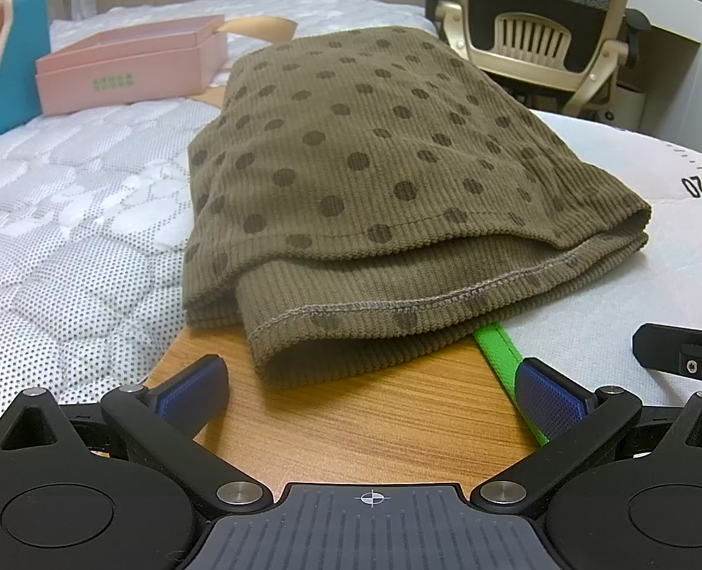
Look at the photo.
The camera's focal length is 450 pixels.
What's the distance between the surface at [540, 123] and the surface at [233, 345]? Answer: 0.221 m
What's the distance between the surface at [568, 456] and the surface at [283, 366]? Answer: 0.102 m
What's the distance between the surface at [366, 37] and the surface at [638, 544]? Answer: 0.303 m
